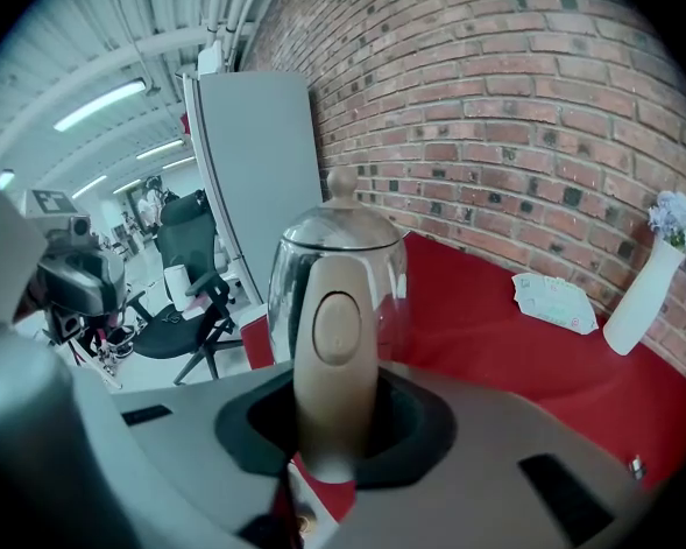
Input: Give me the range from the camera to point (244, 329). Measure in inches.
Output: 12.6
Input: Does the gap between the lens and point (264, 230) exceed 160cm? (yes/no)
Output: No
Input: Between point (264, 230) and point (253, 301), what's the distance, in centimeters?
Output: 40.5
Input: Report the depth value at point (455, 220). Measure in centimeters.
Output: 48.1
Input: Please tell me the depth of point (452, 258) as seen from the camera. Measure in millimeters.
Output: 473
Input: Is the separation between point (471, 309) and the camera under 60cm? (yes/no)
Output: Yes
